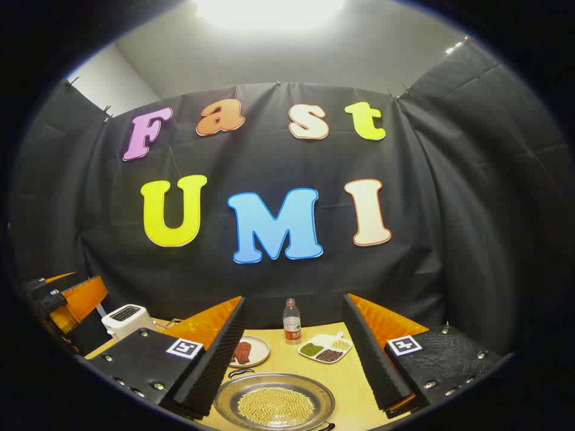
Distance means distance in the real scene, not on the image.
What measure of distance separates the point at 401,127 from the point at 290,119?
0.574 m

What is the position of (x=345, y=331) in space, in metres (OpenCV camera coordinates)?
(0.221, 0.501, 0.582)

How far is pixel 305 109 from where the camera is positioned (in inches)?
30.28

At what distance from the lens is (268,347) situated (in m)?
0.499

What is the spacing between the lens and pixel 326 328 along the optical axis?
632 mm

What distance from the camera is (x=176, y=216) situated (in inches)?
26.56

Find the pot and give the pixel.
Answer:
(275, 401)

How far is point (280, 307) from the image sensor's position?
0.687 metres

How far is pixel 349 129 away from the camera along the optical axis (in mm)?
772

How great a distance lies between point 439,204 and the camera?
676mm

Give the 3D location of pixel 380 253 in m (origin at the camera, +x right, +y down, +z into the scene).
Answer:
(0.384, 0.177, 0.715)

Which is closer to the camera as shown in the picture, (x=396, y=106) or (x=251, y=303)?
(x=251, y=303)

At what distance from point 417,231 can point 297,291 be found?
59.3 cm

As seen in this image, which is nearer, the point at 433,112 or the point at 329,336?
the point at 329,336

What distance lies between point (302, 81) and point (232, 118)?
0.501 meters

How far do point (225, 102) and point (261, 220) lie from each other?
67.0cm

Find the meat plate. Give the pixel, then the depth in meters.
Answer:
(248, 351), 0.490 meters

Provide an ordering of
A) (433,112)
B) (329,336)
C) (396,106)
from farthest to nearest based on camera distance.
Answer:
(396,106) → (433,112) → (329,336)

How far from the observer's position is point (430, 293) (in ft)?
2.002
